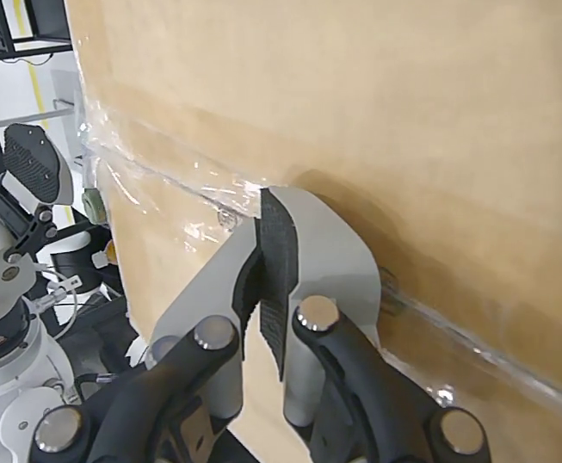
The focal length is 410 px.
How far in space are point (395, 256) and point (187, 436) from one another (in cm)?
6.8

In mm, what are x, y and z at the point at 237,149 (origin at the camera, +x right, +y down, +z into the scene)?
(-17, -27, 144)

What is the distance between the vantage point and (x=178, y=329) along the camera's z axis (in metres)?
0.090

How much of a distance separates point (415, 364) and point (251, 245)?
0.061 meters

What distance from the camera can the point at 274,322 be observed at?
11.2 cm

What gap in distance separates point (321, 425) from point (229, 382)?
2.2cm

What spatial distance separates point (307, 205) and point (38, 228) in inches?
8.25

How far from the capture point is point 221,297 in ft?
0.314

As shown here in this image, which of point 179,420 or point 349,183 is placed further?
point 349,183

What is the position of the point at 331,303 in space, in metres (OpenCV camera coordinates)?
(0.010, 0.015, 0.086)

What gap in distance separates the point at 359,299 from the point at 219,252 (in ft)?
0.120

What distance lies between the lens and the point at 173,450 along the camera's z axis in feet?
0.246

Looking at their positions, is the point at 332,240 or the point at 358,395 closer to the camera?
the point at 358,395

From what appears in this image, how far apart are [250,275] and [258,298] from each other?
0.40 inches

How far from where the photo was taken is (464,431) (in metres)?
0.071

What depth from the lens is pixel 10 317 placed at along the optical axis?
26.7cm

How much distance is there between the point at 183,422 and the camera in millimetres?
77

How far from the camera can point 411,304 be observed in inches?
4.64

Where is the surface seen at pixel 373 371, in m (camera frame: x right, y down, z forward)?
(0.016, 0.025, 0.076)

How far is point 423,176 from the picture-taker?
0.100 m
